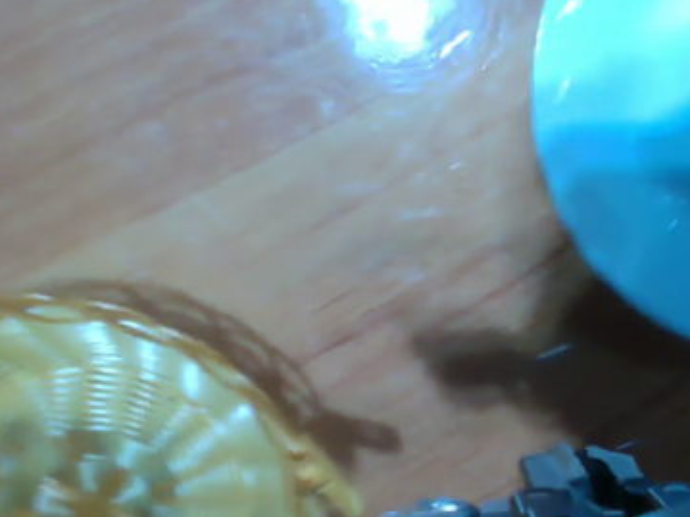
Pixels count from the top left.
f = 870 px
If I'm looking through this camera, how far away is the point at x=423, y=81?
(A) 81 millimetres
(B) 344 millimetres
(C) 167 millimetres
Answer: B
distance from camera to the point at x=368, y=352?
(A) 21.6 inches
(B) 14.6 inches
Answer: B
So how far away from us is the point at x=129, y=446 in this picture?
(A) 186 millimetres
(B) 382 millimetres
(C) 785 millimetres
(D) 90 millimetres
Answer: B
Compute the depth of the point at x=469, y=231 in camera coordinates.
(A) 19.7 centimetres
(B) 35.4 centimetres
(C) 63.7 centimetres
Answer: B
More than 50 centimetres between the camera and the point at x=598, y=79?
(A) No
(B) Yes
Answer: A
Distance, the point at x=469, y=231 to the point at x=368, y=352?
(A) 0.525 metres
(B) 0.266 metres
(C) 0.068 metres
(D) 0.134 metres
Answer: C
